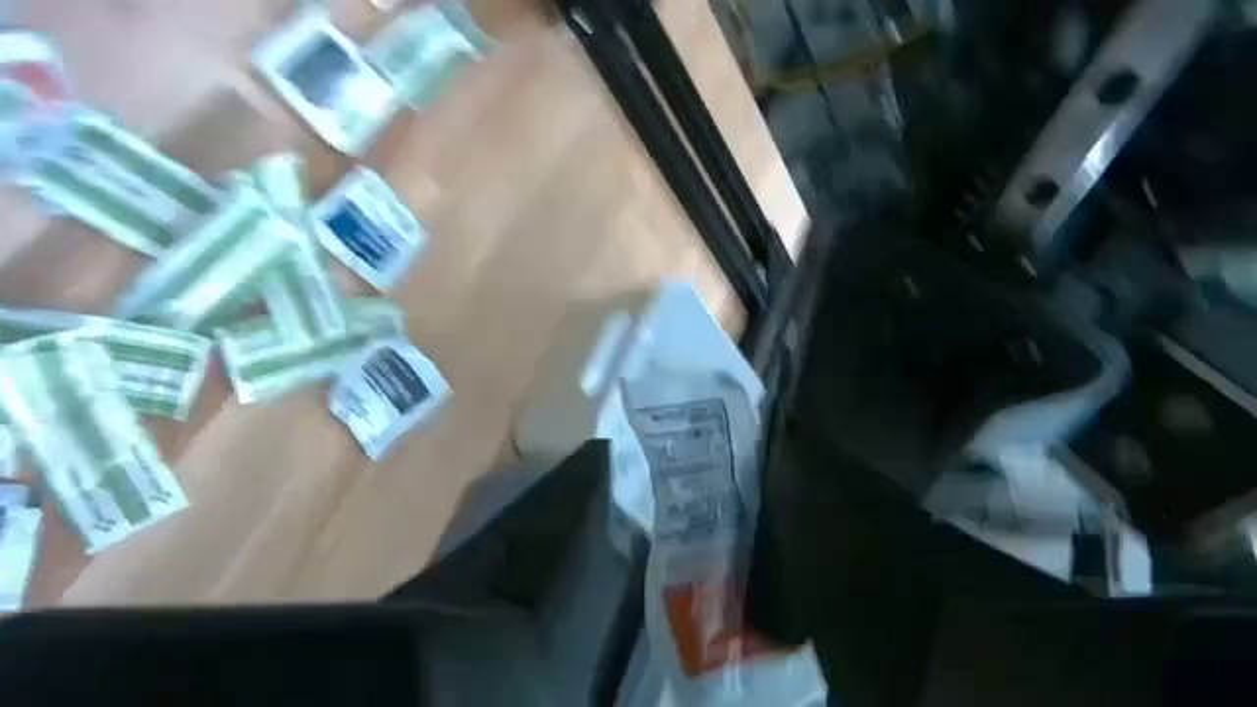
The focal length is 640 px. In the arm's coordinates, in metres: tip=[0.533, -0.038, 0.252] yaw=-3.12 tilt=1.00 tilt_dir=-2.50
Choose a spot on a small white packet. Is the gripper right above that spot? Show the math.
Small white packet: pixel (317, 69)
Going straight down, the gripper lands at: (663, 460)
Gap right in the picture ≈ 0.030 m, after correcting for the viewing angle (in raw pixels, the point is left of the landing spot)
Gap up in the picture ≈ 0.183 m
Picture right, in the arm's axes = (cos(yaw), sin(yaw)) = (cos(-3.12), sin(-3.12)) = (-1.000, -0.022)
Picture up, in the arm's axes = (-sin(yaw), cos(yaw)) = (0.022, -1.000)
Move = gap right × picture right + gap up × picture up = 0.030 × (-1.000, -0.022) + 0.183 × (0.022, -1.000) = (-0.026, -0.184) m
Target = tip + move = (0.533, -0.038) + (-0.026, -0.184) = (0.507, -0.222) m
Length of the move = √((-0.026)² + (-0.184)²) = 0.186 m
Lined up (within 0.02 m)? 0.186 ≥ 0.02, so no
